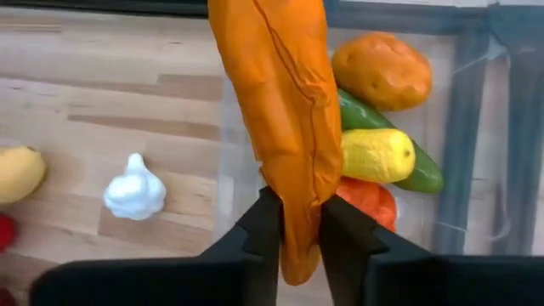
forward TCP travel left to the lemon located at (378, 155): 9.4 centimeters.
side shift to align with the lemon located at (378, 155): 6.4 centimeters right.
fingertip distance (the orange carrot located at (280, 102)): 4.2 centimeters.
